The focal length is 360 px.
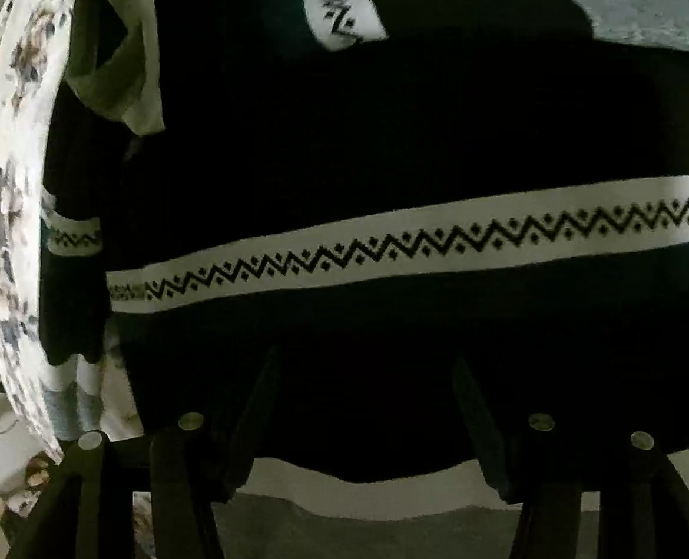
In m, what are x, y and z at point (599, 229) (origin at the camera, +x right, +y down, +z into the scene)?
(0.083, -0.015, 0.096)

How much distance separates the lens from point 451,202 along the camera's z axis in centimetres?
11.2

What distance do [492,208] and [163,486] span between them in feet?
0.384

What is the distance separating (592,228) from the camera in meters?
0.097

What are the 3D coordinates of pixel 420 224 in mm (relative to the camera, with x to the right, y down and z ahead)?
(25, -18, 117)

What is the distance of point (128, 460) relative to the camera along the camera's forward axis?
69 millimetres

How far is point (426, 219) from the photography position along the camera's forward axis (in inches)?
4.56

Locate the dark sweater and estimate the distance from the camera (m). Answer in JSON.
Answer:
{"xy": [427, 140], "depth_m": 0.111}

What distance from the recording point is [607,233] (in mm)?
95

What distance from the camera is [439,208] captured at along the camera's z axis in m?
0.114

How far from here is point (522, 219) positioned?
105 millimetres

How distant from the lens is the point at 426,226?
116 millimetres
